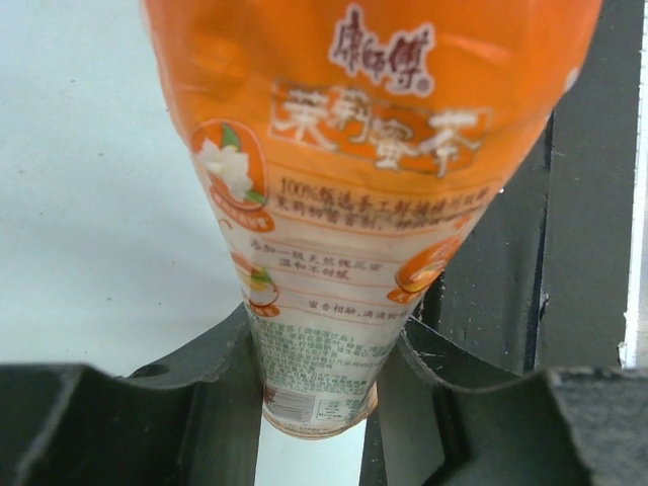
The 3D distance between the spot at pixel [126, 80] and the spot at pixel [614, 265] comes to 0.30 m.
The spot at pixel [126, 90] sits 0.22 m from the camera.
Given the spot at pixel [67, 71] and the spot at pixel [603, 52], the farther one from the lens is the spot at pixel [603, 52].
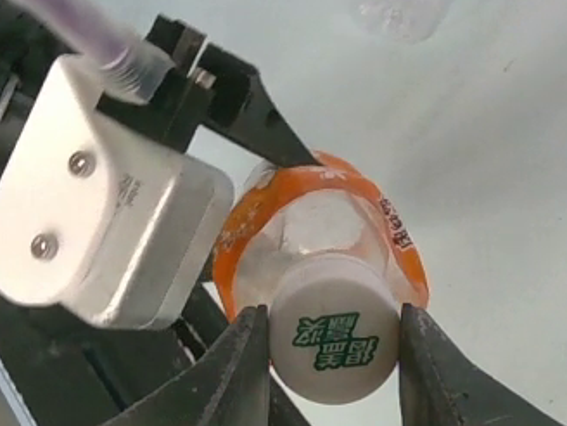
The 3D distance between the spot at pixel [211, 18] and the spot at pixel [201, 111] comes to 0.38 m.
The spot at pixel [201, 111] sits 0.15 m from the camera.
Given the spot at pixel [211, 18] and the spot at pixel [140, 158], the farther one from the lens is the spot at pixel [211, 18].
